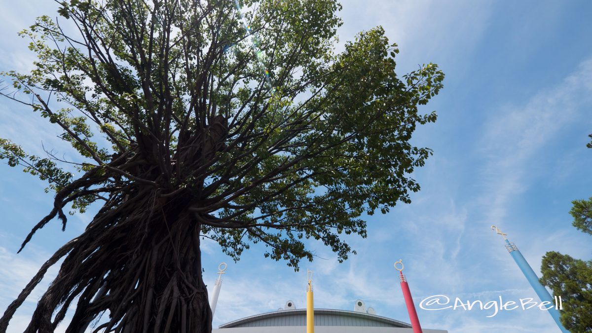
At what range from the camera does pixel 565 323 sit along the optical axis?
10961 mm

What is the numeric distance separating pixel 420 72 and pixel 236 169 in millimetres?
4503

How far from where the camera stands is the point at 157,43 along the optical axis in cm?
606

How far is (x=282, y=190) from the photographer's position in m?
5.84

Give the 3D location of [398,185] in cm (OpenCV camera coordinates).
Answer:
(222, 42, 591)

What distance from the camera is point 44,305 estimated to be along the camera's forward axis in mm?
4039

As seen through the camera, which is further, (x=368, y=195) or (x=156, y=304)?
(x=368, y=195)

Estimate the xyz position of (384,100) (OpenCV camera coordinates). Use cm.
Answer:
(178, -133, 554)

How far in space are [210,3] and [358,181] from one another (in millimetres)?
4671

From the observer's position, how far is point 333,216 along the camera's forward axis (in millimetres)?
6574

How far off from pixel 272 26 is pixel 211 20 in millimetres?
1287

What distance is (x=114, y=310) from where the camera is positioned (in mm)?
4621

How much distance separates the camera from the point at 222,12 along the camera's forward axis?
17.4ft

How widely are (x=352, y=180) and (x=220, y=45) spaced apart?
13.0 feet

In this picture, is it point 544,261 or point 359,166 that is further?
point 544,261

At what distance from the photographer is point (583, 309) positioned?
10656 mm

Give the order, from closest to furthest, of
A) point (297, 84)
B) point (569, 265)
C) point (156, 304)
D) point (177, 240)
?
point (156, 304), point (177, 240), point (297, 84), point (569, 265)

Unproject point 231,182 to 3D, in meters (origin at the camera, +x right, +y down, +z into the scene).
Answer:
(-1.56, 0.39, 6.64)

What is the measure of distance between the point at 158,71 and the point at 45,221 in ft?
11.4

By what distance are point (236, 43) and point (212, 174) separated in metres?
3.09

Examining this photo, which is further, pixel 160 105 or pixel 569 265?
pixel 569 265

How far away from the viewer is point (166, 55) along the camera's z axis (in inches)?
187

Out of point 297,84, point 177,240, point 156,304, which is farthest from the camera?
point 297,84
